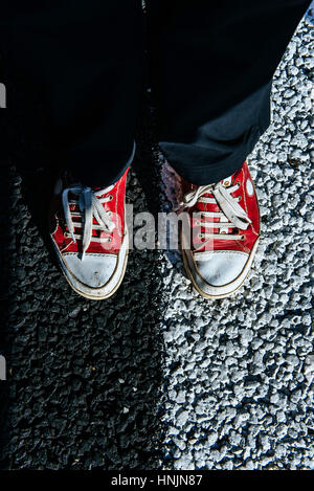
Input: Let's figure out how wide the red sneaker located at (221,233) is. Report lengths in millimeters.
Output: The span of the red sneaker located at (221,233) from edge to edge is 101 mm.
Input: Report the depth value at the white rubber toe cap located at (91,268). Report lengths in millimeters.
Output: The white rubber toe cap located at (91,268) lies at roughly 863 mm from the camera.
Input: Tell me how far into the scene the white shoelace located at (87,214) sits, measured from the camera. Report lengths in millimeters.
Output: Relative to the camera, the white shoelace located at (87,214) sits at a depth of 851 mm.
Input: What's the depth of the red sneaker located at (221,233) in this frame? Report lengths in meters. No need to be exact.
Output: From the lens, the red sneaker located at (221,233) is about 0.88 m away.
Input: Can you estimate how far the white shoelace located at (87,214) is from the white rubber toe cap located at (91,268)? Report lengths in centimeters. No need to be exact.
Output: The 3D distance between the white rubber toe cap located at (91,268) and the white shoelace located at (87,214) comes to 7 cm.
